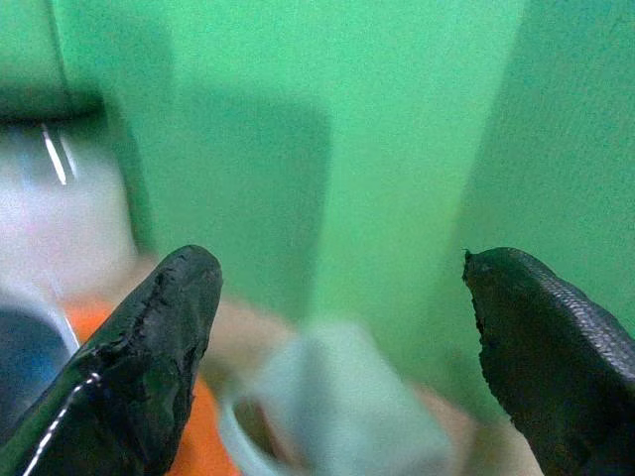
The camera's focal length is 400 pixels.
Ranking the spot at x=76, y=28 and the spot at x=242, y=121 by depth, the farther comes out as the spot at x=76, y=28.
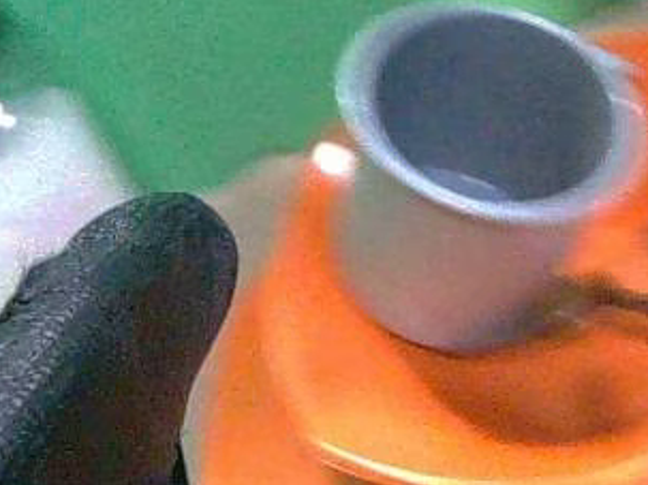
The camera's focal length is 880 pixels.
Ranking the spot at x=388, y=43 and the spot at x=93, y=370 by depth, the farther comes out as the spot at x=388, y=43.
